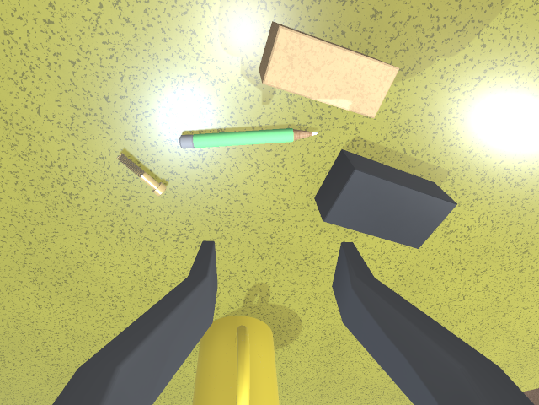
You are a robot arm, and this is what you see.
- From the fingertips, how far forward (along the gripper axis) is the bolt?
A. 34.7cm
B. 5.9cm
C. 10.7cm
D. 19.3cm
- C. 10.7cm
- Relative to the gripper, how far over to the left or right is the box at column 324, row 71?
A. left: 2.7cm
B. right: 2.7cm
- B. right: 2.7cm
- How far left or right should I steer the arm to line up with the block at column 381, row 201?
A. right: 7.7cm
B. left: 7.7cm
- A. right: 7.7cm
- In the direction the gripper is pointing, how far off is the mug?
A. 7.3cm
B. 2.1cm
C. 3.9cm
- A. 7.3cm
